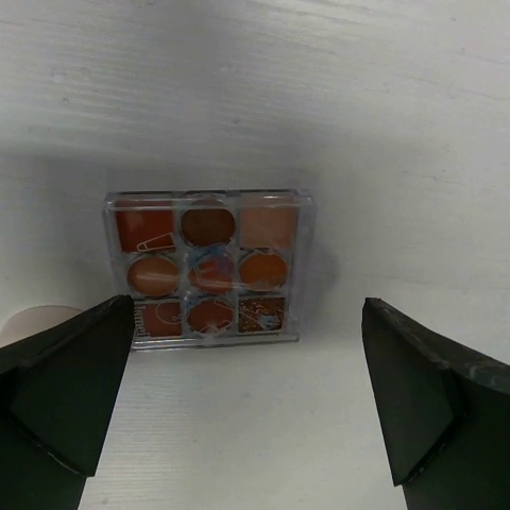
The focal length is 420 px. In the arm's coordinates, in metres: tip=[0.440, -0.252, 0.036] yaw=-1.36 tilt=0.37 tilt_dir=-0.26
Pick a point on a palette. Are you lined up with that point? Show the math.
Palette: at (210, 262)
Where the gripper would land: (241, 283)
Offset right in the picture ≈ -0.010 m
Offset up in the picture ≈ 0.010 m
Picture right, in the arm's axes = (cos(yaw), sin(yaw)) = (cos(-1.36), sin(-1.36)) = (0.209, -0.978)
Picture up, in the arm's axes = (-sin(yaw), cos(yaw)) = (0.978, 0.209)
Move = offset right × picture right + offset up × picture up = -0.010 × (0.209, -0.978) + 0.010 × (0.978, 0.209) = (0.008, 0.012) m
Target = tip + move = (0.440, -0.252) + (0.008, 0.012) = (0.448, -0.240) m
Length of the move = √(0.008² + 0.012²) = 0.014 m
Lined up (within 0.02 m)? 0.014 < 0.02, so yes
